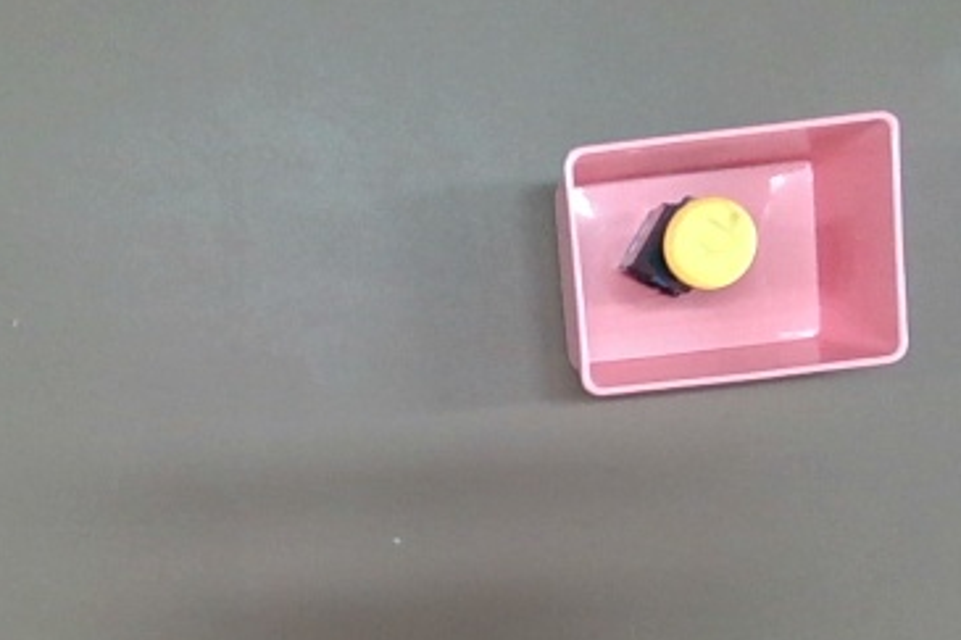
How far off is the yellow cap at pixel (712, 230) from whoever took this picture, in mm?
~437 millimetres
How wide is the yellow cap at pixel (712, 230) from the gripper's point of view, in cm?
~4.0 centimetres
